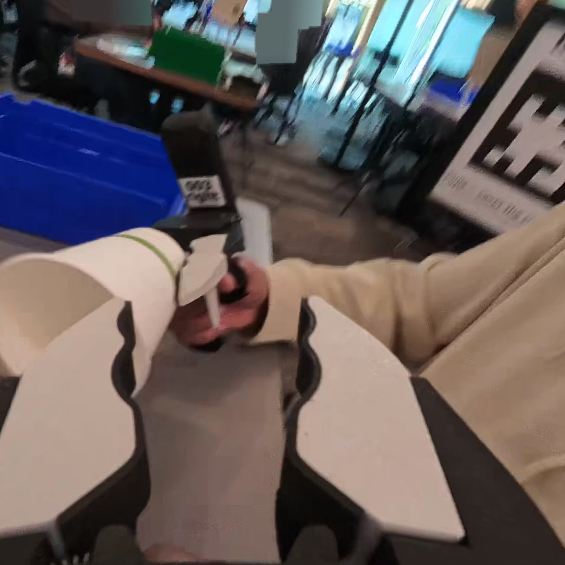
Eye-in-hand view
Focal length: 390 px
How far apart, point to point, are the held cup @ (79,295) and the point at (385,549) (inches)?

6.7 inches.

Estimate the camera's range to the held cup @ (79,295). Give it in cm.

17.8 centimeters.

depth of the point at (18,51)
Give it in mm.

1853 millimeters.

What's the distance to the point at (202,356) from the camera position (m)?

0.403 meters.

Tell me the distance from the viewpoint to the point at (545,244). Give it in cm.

44.6 centimeters.

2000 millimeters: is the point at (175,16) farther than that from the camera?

Yes.

